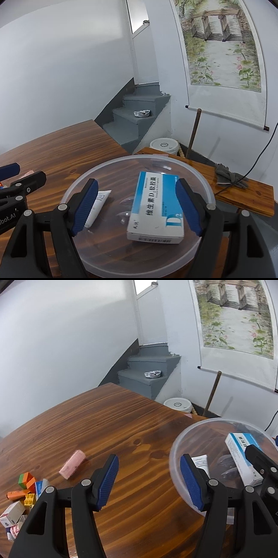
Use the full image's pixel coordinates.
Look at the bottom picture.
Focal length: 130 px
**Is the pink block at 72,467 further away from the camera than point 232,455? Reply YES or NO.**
YES.

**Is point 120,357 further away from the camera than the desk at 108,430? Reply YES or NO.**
YES.

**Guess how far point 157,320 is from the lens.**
135.5 centimeters.

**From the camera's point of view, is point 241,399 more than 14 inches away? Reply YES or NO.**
YES.

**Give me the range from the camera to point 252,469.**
12.8 centimeters.

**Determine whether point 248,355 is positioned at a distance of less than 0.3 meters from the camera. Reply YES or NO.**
NO.

